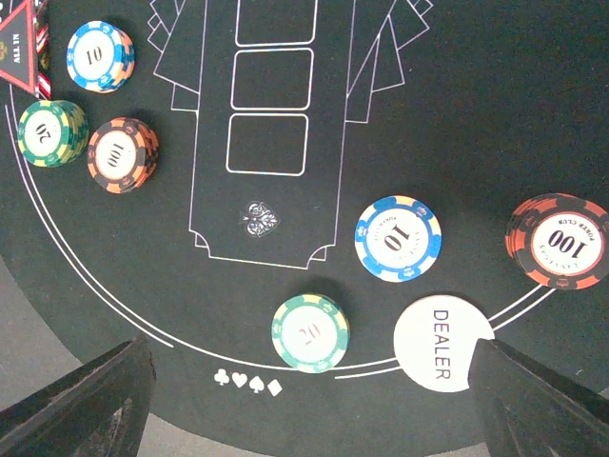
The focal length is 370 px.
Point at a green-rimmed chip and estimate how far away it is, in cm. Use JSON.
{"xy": [309, 330], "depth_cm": 18.7}
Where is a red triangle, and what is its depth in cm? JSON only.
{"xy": [29, 86], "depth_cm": 23.4}
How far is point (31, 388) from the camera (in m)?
0.254
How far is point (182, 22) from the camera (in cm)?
21.7
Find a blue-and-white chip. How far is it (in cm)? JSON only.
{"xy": [398, 233], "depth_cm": 17.5}
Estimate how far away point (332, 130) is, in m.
0.196
